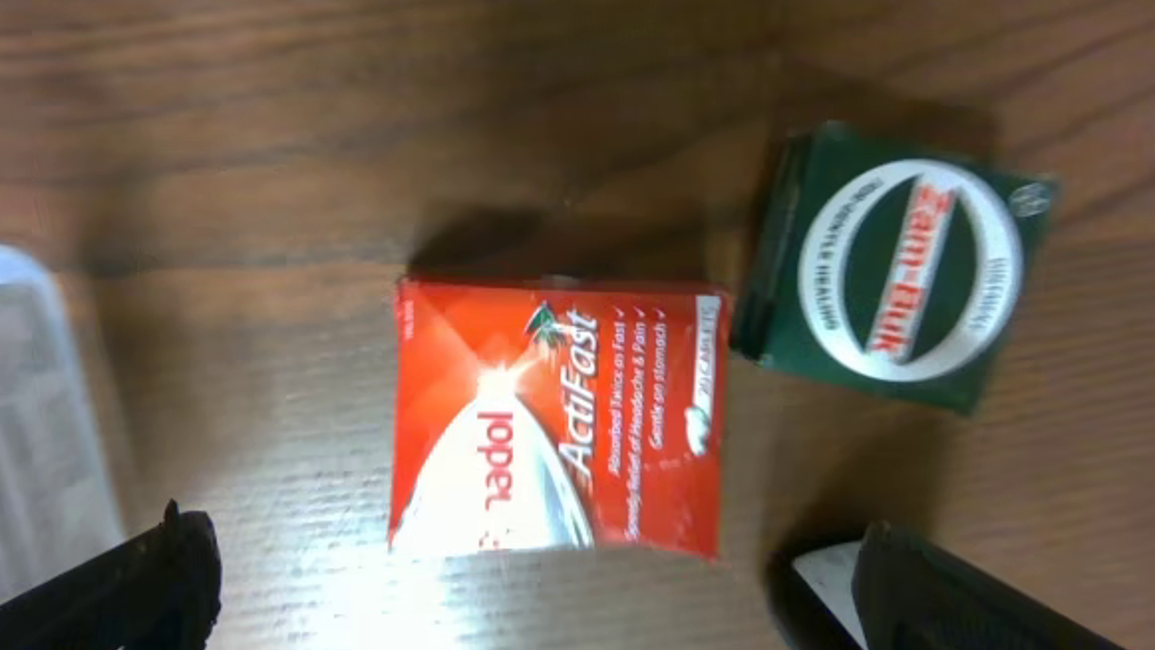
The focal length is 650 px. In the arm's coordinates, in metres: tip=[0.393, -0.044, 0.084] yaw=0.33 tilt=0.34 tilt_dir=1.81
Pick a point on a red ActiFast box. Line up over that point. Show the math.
Red ActiFast box: pixel (565, 378)
Spot straight below the gripper: (527, 449)
Offset right in the picture: about 0.009 m
Offset up in the picture: about 0.018 m
Picture right, in the arm's axes = (cos(yaw), sin(yaw)) = (cos(0.33), sin(0.33)) = (0.946, 0.324)
Picture up, in the arm's axes = (-sin(yaw), cos(yaw)) = (-0.324, 0.946)
Move = offset right * picture right + offset up * picture up = 0.009 * (0.946, 0.324) + 0.018 * (-0.324, 0.946) = (0.003, 0.020) m
Goal = tip + move = (0.393, -0.044) + (0.003, 0.020) = (0.396, -0.024) m
Length of the move = sqrt(0.003^2 + 0.020^2) = 0.02022 m
Lined up before moving (within 0.02 m)? 0.02022 >= 0.02, so no
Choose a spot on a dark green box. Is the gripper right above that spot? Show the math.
Dark green box: pixel (905, 227)
Spot straight below the gripper: (527, 449)
Offset right in the picture: about 0.094 m
Offset up in the picture: about 0.056 m
Picture right, in the arm's axes = (cos(yaw), sin(yaw)) = (cos(0.33), sin(0.33)) = (0.946, 0.324)
Picture up, in the arm's axes = (-sin(yaw), cos(yaw)) = (-0.324, 0.946)
Move = offset right * picture right + offset up * picture up = 0.094 * (0.946, 0.324) + 0.056 * (-0.324, 0.946) = (0.071, 0.083) m
Goal = tip + move = (0.393, -0.044) + (0.071, 0.083) = (0.464, 0.039) m
Length of the move = sqrt(0.071^2 + 0.083^2) = 0.109 m
Lined up (within 0.02 m)? 0.109 >= 0.02, so no
